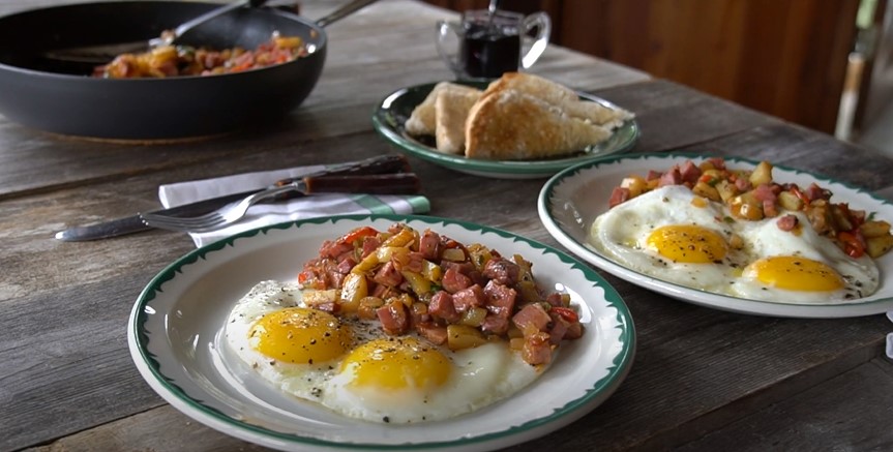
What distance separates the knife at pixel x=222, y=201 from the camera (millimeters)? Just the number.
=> 814
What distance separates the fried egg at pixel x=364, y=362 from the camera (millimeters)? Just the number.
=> 637
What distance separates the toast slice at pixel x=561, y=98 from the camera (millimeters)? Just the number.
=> 970
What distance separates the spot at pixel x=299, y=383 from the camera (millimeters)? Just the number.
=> 637
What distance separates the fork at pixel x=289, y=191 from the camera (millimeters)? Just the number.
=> 837
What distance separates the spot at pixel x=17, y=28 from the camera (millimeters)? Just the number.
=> 1003
